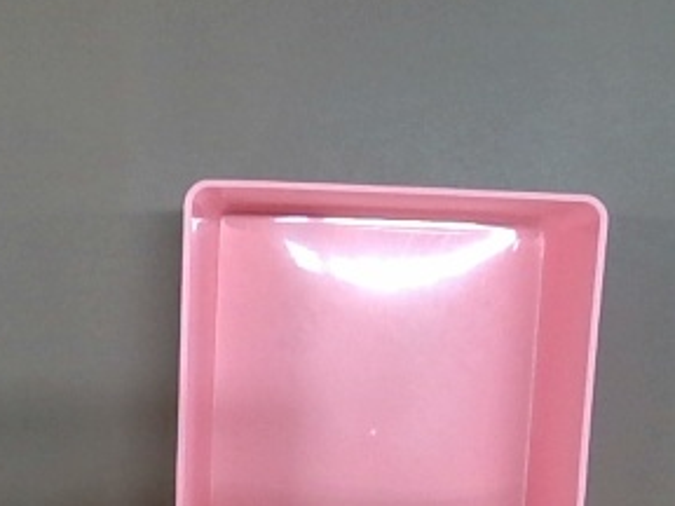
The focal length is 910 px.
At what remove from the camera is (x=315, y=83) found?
24.56 inches

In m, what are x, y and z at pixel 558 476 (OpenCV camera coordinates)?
(0.138, 0.140, 0.563)

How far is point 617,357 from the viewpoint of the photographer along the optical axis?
2.056 ft

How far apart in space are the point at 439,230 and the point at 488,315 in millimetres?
66

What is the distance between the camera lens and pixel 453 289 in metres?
0.621

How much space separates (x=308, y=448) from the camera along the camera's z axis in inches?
24.36

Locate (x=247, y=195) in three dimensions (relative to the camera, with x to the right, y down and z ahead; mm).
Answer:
(-56, -34, 558)

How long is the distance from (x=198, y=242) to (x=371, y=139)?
15.0 cm

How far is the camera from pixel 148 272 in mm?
619

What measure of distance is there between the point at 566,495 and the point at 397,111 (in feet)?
0.892

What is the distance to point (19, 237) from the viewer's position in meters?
0.617

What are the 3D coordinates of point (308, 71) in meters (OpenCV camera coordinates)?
(-0.021, -0.119, 0.624)

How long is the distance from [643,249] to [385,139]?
188 mm

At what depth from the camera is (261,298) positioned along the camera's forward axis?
62.0 cm

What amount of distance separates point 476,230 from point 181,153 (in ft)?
0.674

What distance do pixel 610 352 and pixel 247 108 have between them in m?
0.296

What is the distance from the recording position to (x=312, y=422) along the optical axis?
0.619 m

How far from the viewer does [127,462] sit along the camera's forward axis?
24.31 inches
